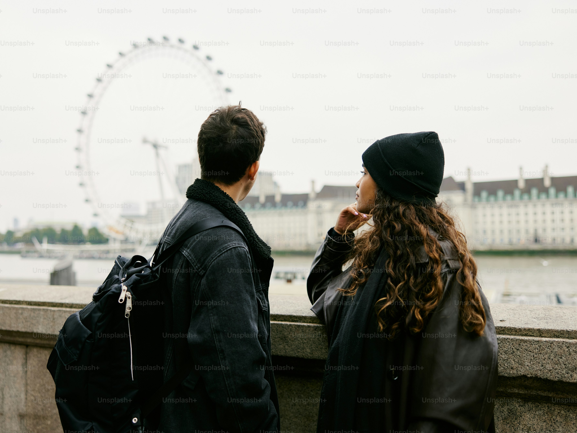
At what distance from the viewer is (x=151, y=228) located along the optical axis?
2575cm

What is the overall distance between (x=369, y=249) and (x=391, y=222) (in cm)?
11

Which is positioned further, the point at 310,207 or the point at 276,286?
the point at 310,207

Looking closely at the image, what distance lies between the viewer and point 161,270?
138 cm

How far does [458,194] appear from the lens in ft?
252

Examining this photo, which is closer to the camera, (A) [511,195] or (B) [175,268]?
(B) [175,268]

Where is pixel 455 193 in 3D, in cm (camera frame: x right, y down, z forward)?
(2746, -375, 7609)

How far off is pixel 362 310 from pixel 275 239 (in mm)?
73261

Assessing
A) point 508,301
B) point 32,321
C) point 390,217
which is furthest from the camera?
point 508,301

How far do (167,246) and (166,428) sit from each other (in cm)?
54

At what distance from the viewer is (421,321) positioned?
128 cm

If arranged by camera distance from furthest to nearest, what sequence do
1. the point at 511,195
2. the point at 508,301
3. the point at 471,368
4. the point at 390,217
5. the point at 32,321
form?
the point at 511,195, the point at 508,301, the point at 32,321, the point at 390,217, the point at 471,368

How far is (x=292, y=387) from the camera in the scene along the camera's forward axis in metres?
2.03

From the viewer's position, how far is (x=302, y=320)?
6.24 feet

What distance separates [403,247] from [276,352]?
2.67ft

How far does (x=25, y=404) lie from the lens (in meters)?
2.45

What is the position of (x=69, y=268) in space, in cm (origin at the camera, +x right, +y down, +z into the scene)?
(-322, 77, 665)

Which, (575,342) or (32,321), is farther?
(32,321)

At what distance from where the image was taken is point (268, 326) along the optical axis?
1.52m

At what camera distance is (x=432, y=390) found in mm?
1246

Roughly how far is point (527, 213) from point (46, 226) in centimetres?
6847

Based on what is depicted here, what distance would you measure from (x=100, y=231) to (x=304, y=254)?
105 ft

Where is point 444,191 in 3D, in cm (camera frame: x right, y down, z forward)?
(2478, -397, 7371)
